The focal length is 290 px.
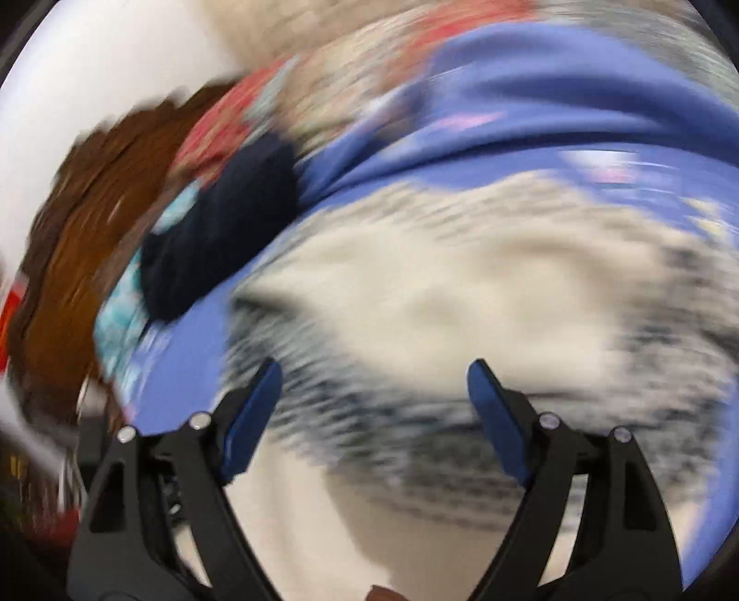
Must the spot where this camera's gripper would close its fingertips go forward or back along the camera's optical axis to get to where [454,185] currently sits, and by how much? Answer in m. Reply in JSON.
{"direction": "forward", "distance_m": 0.212}

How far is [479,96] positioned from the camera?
0.30m

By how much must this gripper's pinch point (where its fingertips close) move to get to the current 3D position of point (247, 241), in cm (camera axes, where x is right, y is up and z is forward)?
(-20.4, 12.5, 29.5)

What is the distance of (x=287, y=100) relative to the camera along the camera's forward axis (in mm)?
532

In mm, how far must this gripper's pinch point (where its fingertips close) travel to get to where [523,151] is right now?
339

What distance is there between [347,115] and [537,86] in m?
0.34

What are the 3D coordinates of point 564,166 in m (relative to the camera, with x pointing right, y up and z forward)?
(0.237, 0.158, 0.261)

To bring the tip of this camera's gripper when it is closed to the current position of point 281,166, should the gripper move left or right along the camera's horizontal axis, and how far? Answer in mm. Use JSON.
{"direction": "left", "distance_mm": 160}

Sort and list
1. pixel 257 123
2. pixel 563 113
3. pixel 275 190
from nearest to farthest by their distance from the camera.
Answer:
pixel 563 113 → pixel 275 190 → pixel 257 123

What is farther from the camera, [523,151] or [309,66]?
[309,66]

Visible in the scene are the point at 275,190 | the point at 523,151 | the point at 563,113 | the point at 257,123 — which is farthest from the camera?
the point at 257,123

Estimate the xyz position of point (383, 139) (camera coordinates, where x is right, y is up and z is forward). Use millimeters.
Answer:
(18, 255, 414)

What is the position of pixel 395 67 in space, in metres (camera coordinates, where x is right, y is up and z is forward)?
(0.041, 0.408, 0.384)

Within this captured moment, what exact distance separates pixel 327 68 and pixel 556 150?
489 mm

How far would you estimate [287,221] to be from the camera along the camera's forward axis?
43.4 cm

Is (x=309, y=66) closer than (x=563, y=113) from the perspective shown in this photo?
No

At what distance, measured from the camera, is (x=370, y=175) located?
1.344ft

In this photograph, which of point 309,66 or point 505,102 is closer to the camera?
point 505,102

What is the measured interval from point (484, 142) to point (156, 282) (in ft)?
2.19

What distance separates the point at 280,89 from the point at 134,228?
26.18 inches

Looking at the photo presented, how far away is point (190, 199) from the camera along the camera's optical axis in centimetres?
67.1

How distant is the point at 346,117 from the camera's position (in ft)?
1.47

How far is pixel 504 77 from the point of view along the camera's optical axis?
25.8 cm

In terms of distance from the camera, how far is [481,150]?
0.33 meters

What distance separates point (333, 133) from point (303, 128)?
0.10m

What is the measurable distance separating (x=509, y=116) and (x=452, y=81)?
0.354 ft

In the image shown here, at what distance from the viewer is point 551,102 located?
0.23 metres
